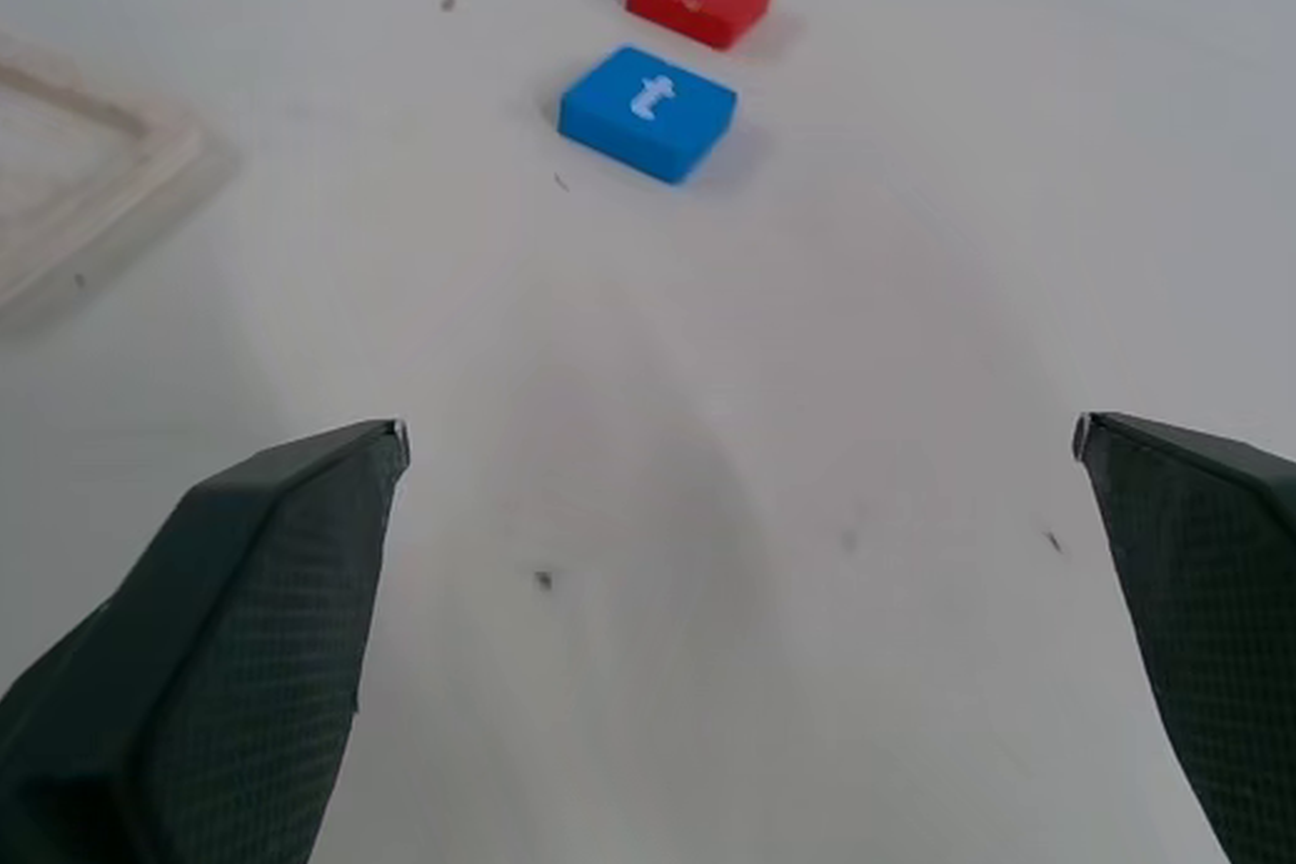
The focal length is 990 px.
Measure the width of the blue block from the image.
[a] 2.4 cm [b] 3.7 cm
b

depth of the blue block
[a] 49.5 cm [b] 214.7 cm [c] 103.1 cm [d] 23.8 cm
d

